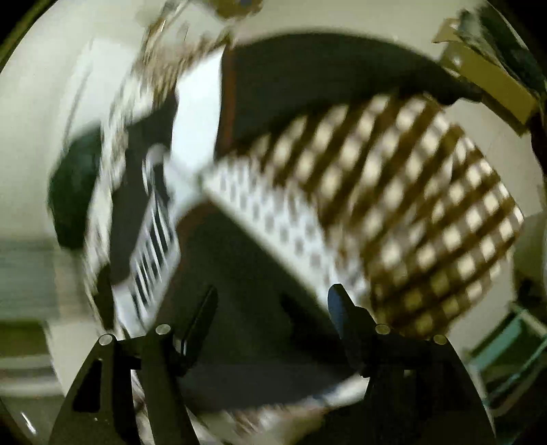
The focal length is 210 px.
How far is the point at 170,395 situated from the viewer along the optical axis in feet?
0.147

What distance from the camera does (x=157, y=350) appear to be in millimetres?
64

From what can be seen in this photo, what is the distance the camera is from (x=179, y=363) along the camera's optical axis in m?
0.066

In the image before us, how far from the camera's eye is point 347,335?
0.271 feet

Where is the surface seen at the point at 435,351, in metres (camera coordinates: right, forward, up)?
(0.064, 0.057, -0.048)

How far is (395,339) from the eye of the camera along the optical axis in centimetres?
6.9

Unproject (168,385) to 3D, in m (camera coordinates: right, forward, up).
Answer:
(-0.035, 0.049, -0.050)

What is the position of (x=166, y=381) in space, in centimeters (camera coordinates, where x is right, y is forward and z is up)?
(-3.6, 5.0, -4.9)

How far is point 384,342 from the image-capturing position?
69 mm

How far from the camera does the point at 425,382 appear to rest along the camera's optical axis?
0.157 feet

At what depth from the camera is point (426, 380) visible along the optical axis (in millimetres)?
48

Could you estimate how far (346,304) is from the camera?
96 millimetres
